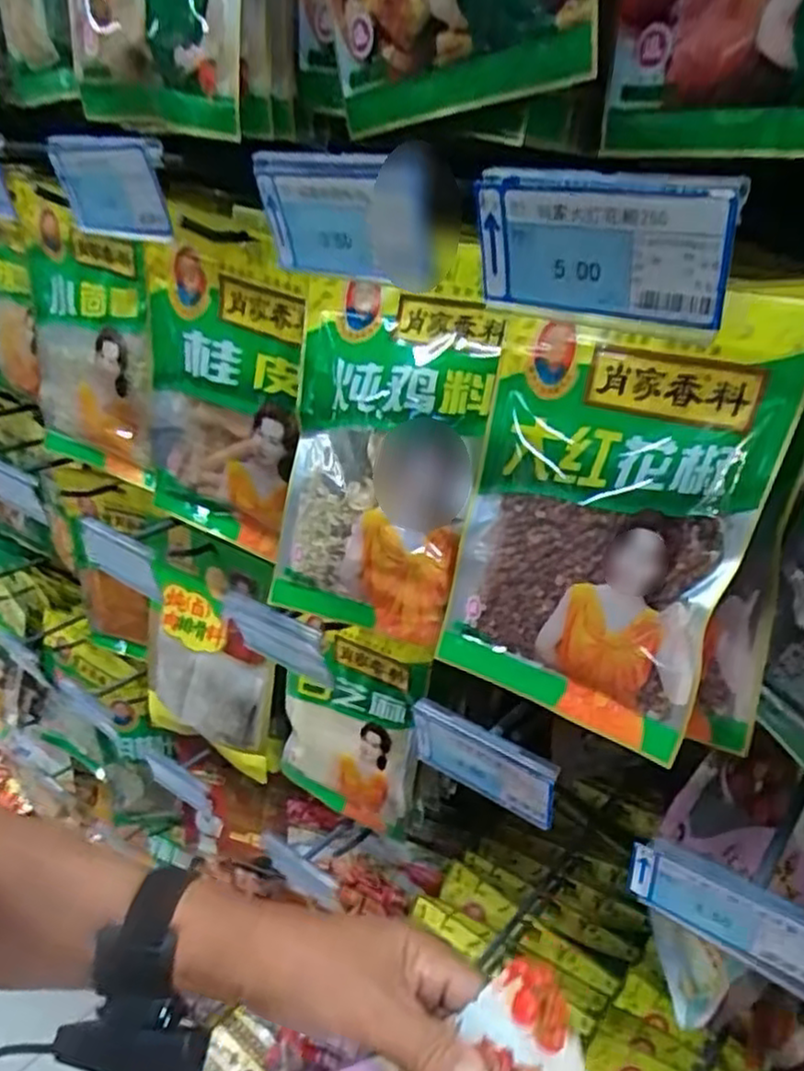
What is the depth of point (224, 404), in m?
0.46
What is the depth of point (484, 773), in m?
0.37
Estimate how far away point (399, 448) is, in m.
0.35
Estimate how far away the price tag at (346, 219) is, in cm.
28.6
